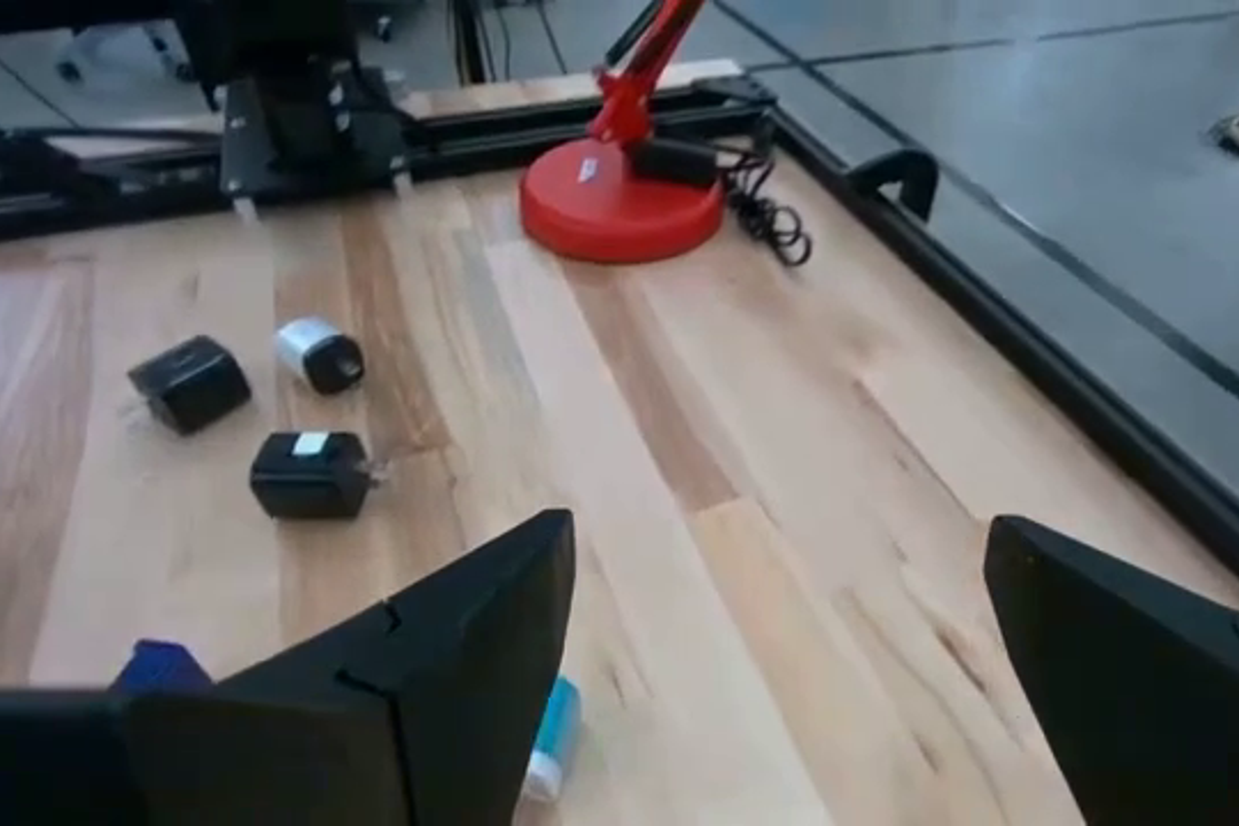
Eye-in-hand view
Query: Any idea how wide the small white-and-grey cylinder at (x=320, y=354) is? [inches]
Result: 1.3 in
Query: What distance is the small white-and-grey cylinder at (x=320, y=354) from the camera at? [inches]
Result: 15.2 in
